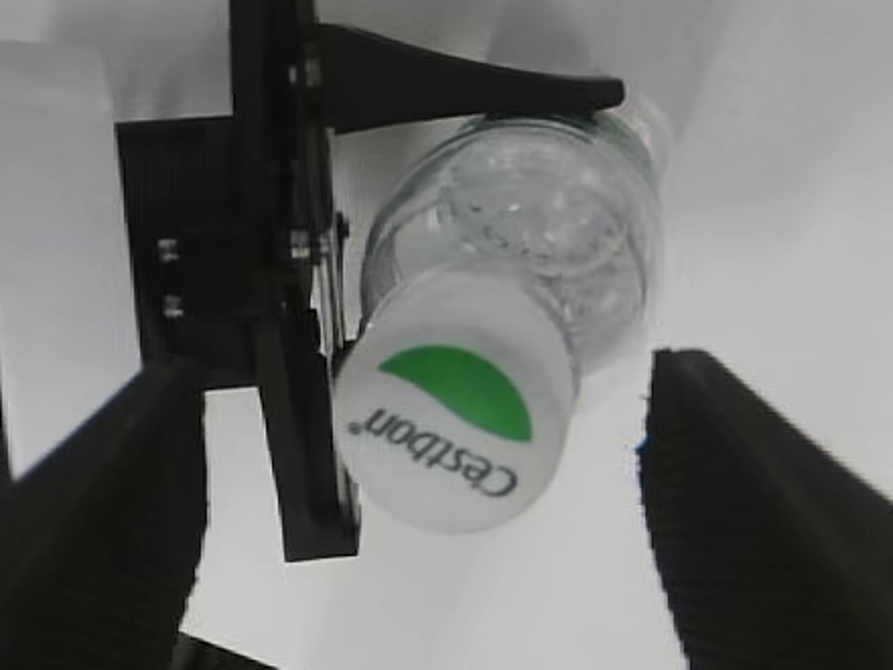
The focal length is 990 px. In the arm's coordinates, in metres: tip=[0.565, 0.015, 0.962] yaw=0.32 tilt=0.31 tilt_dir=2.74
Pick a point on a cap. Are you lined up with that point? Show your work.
Cap: at (453, 431)
Spot straight below the gripper: (442, 400)
Offset right in the picture ≈ 0.002 m
Offset up in the picture ≈ -0.004 m
Picture right, in the arm's axes = (cos(yaw), sin(yaw)) = (cos(0.32), sin(0.32)) = (0.949, 0.315)
Picture up, in the arm's axes = (-sin(yaw), cos(yaw)) = (-0.315, 0.949)
Move = offset right * picture right + offset up * picture up = 0.002 * (0.949, 0.315) + (-0.004) * (-0.315, 0.949) = (0.003, -0.003) m
Goal = tip + move = (0.565, 0.015) + (0.003, -0.003) = (0.568, 0.012) m
Distance to move = sqrt(0.003^2 + (-0.003)^2) = 0.004 m
Lined up (within 0.02 m)? 0.004 < 0.02, so yes
